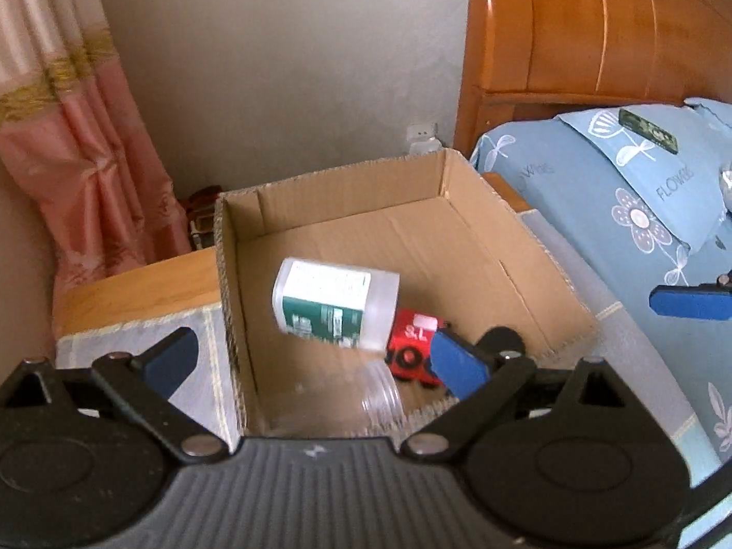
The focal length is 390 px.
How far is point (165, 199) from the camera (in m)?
0.71
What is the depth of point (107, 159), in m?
0.52
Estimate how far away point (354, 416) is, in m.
0.22
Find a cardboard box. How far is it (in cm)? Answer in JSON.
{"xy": [426, 219], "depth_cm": 40.3}
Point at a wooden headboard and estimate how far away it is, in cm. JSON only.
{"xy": [592, 5], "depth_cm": 58.5}
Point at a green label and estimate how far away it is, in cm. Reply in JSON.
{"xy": [306, 317], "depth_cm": 26.2}
